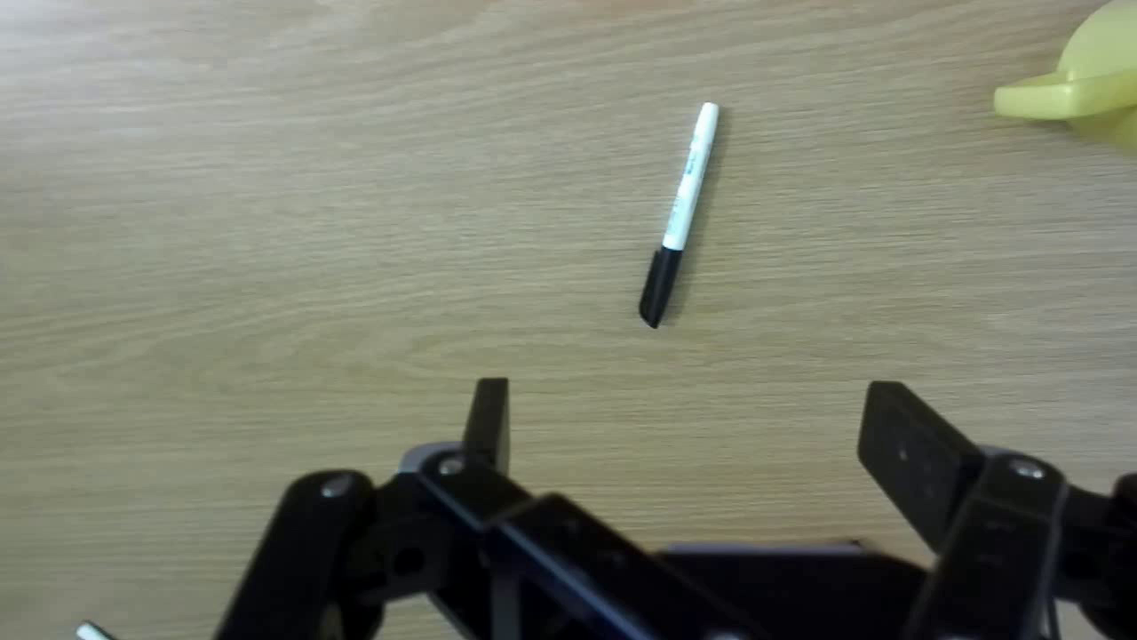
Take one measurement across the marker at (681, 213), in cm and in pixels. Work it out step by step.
True span: about 13.7 cm
Edge pixels: (647, 324), (715, 104)
Apparent span = sqrt((715 - 647)^2 + (324 - 104)^2) = 230 px
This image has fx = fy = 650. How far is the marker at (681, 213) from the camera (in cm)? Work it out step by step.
Distance from the camera = focal length * true span / apparent span = 650 * 13.7 / 230 = 38.7 cm
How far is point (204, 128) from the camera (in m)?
0.383
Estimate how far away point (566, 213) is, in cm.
40.3
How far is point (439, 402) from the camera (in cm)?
44.4
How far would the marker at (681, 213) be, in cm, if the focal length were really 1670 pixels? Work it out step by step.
Distance from the camera = focal length * true span / apparent span = 1670 * 13.7 / 230 = 99.5 cm
